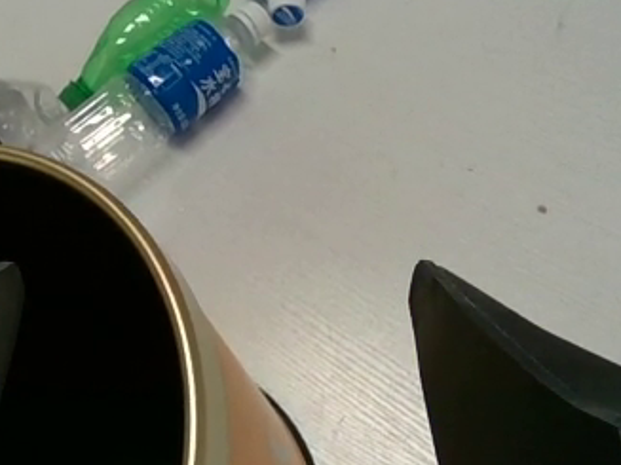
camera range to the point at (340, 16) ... 24.2 inches.
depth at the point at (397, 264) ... 20.0 inches.
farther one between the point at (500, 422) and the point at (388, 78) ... The point at (388, 78).
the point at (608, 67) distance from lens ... 21.9 inches.
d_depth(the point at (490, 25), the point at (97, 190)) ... 13.4 inches.
